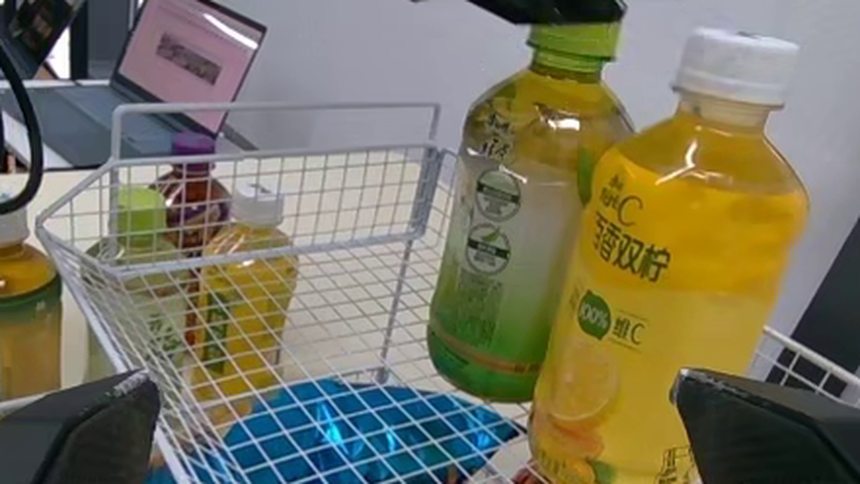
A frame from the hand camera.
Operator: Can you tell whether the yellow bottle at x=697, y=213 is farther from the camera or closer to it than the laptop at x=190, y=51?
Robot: Closer.
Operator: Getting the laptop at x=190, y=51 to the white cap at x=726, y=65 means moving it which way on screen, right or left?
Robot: Right.
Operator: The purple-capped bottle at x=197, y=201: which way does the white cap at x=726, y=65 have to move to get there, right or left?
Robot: Left.
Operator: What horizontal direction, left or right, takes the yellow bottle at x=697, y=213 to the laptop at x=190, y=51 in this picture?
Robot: Left.
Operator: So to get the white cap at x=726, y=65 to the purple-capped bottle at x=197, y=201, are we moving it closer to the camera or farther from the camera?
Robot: Farther.
